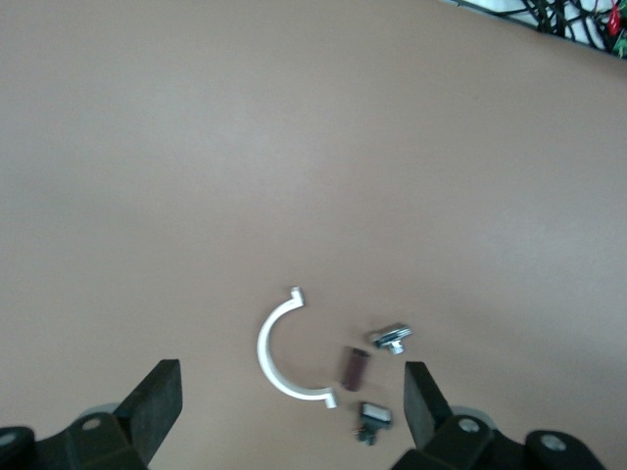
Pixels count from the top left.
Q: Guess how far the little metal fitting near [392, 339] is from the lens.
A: 58.9 centimeters
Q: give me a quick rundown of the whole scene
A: A few small parts sit on a plain beige surface near the bottom centre: a white curved piece, a shiny metal fitting, a dark brown block and a small dark part with a grey face. Black gripper fingers come in from both bottom corners. The top right corner shows a tangle of black strands with bits of red and green.
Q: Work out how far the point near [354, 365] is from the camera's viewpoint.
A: 59.3 centimeters
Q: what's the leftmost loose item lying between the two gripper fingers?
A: It's a white C-shaped curved piece, a bit like a handle.
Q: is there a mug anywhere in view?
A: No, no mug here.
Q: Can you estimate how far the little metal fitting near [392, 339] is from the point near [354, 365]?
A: 7.3 centimeters
